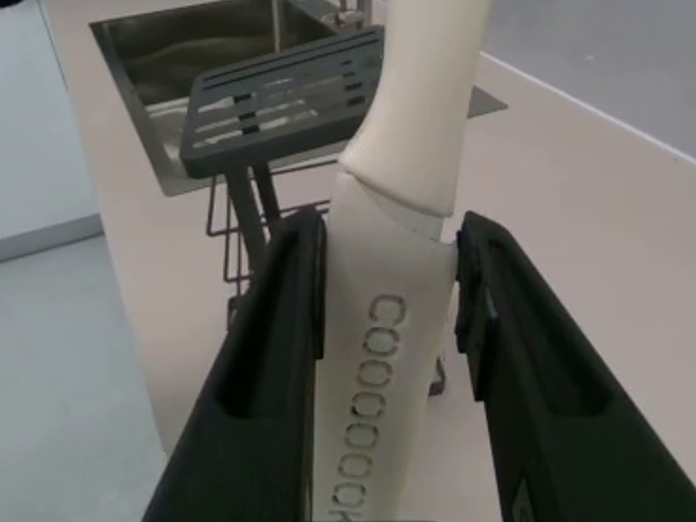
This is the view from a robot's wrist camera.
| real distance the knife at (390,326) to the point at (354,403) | 2.0 cm. |
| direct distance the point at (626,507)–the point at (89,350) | 152.9 cm. |
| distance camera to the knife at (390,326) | 11.9 cm. |
